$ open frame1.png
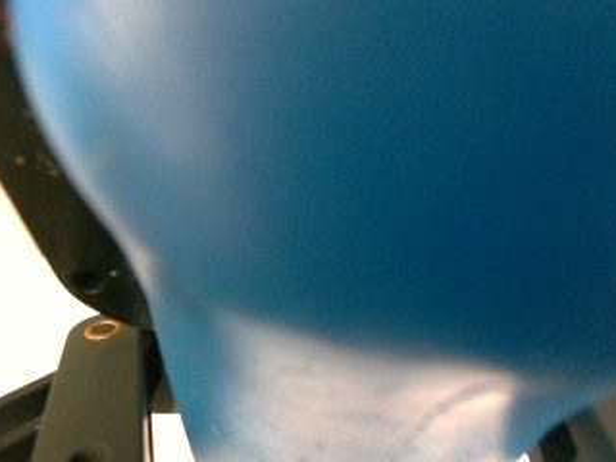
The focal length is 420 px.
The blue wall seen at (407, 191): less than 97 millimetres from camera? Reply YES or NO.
YES
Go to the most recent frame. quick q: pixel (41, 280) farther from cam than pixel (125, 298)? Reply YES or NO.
YES
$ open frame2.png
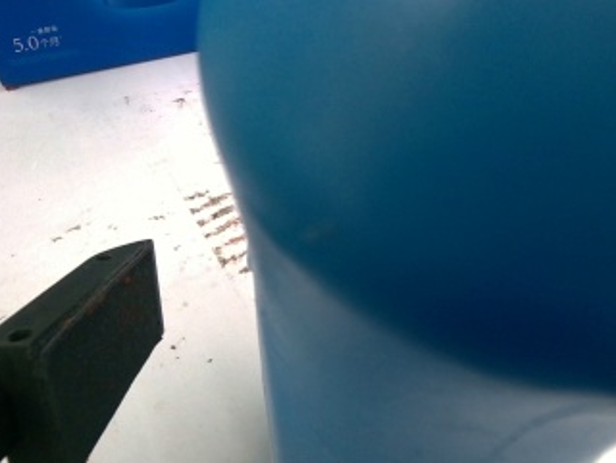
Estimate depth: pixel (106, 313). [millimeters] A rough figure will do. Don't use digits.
seventy-three millimetres
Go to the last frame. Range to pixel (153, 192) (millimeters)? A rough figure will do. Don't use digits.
two hundred fifty-seven millimetres
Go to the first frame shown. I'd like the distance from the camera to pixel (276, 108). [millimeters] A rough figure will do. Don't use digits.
forty-two millimetres
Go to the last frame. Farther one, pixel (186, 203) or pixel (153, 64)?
pixel (153, 64)
